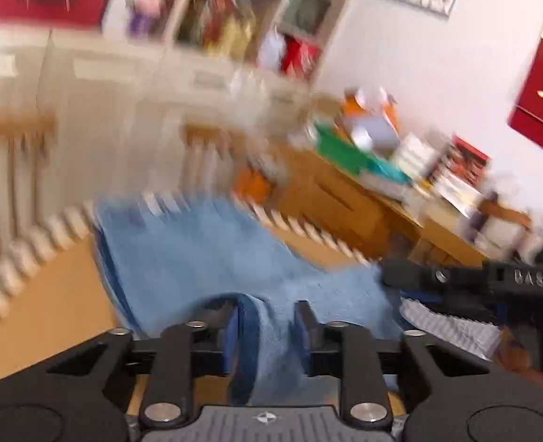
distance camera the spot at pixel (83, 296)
about 42 centimeters
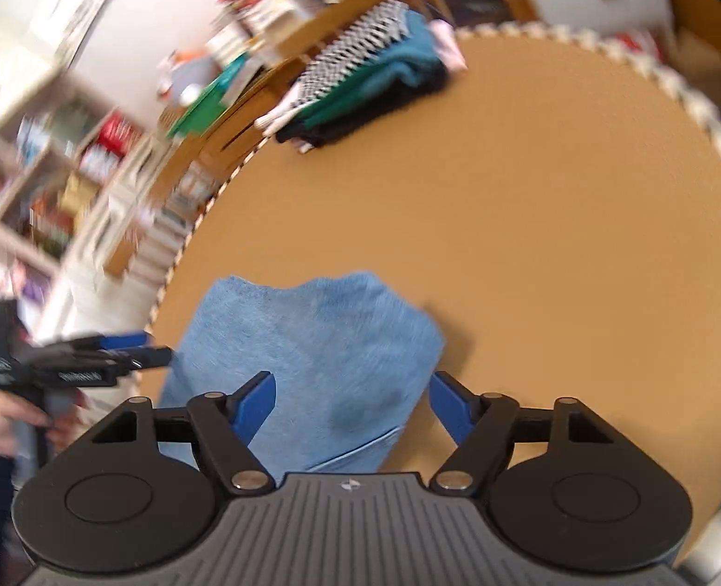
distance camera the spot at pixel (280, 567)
about 4 centimeters
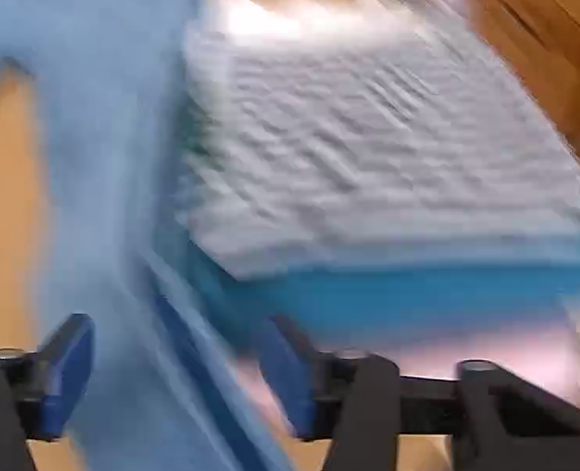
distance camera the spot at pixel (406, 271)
about 27 centimeters
